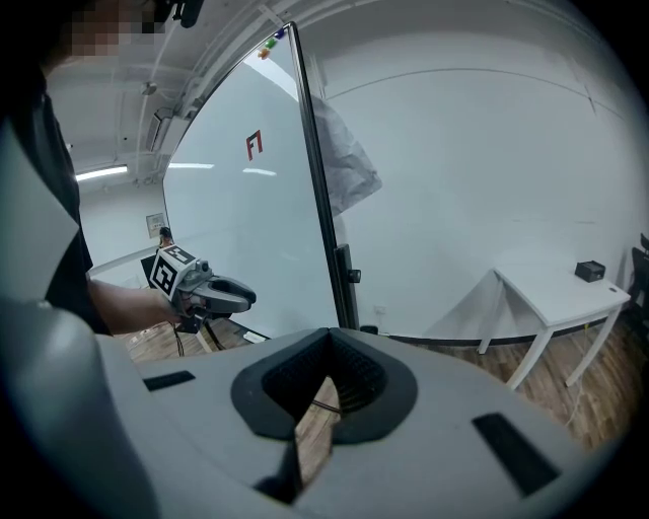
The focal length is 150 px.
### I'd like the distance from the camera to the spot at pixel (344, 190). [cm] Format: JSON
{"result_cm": 26}

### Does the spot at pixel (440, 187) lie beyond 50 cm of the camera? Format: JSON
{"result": true}

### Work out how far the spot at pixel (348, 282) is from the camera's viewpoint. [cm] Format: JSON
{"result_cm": 27}

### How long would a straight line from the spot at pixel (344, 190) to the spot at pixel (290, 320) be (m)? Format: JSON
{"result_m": 0.35}

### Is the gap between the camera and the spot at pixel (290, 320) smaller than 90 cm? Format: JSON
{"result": true}

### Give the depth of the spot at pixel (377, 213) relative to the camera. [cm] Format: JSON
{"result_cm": 104}

